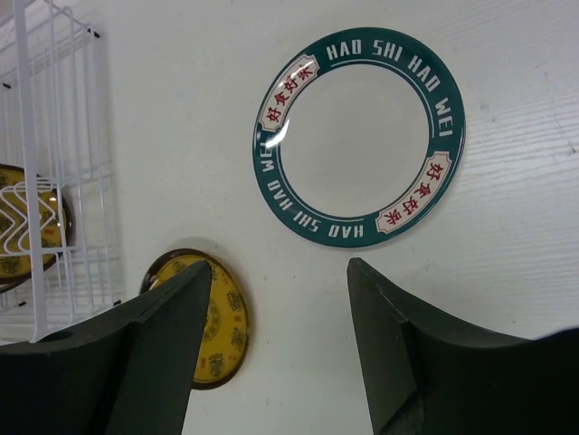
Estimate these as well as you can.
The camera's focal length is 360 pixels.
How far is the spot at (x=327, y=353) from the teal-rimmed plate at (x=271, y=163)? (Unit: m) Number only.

0.182

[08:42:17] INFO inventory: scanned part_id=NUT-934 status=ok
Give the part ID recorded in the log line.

NUT-934

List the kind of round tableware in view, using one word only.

Plates

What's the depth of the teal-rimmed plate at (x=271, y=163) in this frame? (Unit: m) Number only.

0.334

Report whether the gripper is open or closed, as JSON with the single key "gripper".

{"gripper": "open"}

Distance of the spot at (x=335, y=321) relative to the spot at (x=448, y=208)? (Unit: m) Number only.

0.137

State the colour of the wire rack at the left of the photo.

The wire rack is white.

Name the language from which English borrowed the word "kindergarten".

German

